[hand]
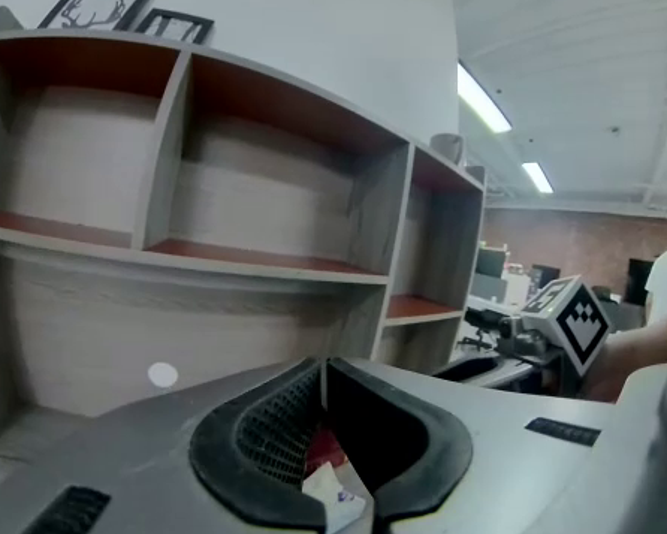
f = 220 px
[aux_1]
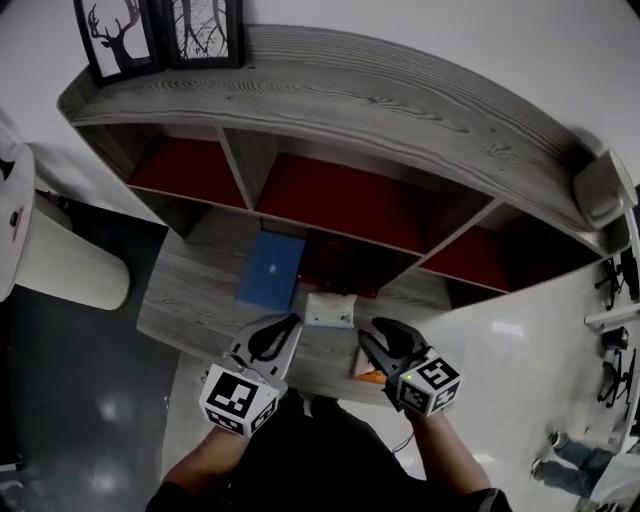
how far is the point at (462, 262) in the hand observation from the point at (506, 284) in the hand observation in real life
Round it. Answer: 2.15 m.
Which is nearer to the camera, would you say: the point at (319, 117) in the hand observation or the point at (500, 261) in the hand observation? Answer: The point at (319, 117) in the hand observation.
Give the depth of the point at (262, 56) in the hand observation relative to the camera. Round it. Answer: 0.28 m.
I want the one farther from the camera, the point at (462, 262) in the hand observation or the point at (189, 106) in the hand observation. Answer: The point at (462, 262) in the hand observation.
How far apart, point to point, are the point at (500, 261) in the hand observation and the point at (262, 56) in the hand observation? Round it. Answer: 2.66 m.
